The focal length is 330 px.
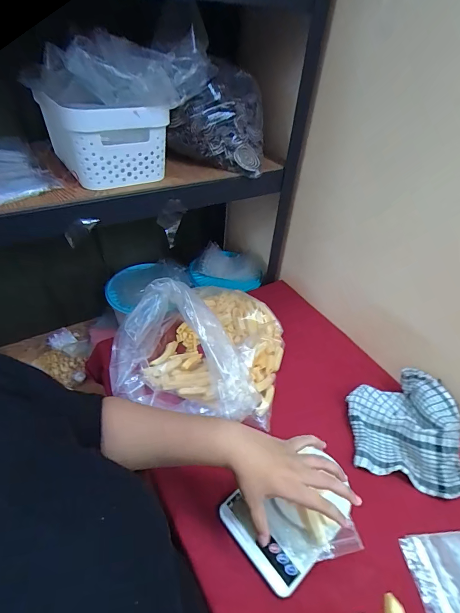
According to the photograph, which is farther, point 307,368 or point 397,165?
point 397,165

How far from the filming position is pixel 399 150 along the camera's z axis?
2.740ft

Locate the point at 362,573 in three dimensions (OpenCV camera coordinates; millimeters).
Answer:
(174, 351, 437)

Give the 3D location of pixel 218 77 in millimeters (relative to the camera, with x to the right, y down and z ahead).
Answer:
(-20, -404, 588)

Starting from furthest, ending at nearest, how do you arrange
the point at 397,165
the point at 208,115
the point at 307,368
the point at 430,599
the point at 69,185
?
the point at 397,165
the point at 307,368
the point at 208,115
the point at 69,185
the point at 430,599

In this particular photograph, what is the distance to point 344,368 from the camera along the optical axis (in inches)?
28.83

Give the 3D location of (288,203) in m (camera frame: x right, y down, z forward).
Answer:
(0.138, -0.243, 0.782)

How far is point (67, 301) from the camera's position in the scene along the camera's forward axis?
916 millimetres

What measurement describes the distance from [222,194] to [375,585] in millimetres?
652

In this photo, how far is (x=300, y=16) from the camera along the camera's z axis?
59.3cm

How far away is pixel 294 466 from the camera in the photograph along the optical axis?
40.0 centimetres

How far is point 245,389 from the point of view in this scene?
567 mm

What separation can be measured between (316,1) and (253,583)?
89.9 cm

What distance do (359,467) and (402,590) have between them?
0.503 ft

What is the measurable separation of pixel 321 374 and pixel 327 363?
28 mm

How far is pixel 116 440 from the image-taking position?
0.409m

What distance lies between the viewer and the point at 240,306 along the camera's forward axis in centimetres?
77.8

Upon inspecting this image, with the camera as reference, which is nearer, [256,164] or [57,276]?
[256,164]

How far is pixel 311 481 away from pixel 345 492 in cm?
4.1

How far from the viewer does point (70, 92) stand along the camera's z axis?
0.540 metres

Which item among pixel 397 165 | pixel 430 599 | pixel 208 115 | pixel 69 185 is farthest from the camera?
pixel 397 165

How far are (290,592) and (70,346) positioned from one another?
698mm

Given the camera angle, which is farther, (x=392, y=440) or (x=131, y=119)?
(x=392, y=440)
